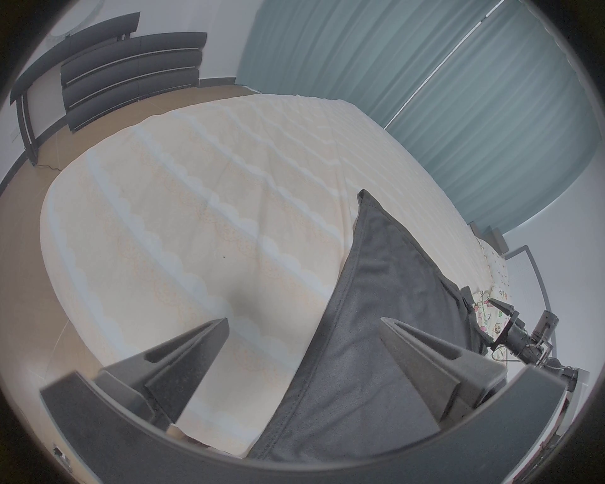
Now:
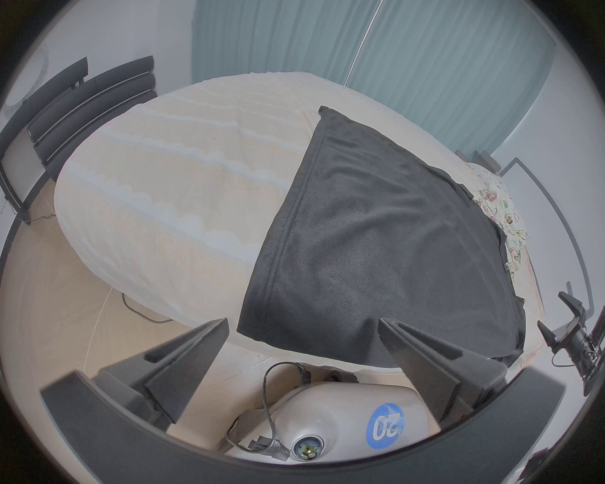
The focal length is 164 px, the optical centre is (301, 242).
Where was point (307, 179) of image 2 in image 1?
[318, 355]
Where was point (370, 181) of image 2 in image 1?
[380, 341]
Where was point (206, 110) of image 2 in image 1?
[225, 170]
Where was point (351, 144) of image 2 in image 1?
[380, 272]
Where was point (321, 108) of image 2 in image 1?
[362, 193]
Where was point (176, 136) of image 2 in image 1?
[175, 232]
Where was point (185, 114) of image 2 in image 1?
[196, 170]
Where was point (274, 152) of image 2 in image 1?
[293, 299]
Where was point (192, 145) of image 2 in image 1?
[193, 267]
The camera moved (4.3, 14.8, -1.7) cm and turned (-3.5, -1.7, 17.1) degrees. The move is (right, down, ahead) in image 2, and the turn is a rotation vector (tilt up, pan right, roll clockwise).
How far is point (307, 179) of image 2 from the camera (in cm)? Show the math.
In image 1: (318, 355)
Lens distortion: too large to triangulate
Estimated depth ≈ 15.5 cm
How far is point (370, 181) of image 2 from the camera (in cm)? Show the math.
In image 1: (380, 341)
Lens distortion: too large to triangulate
Estimated depth ≈ 18.4 cm
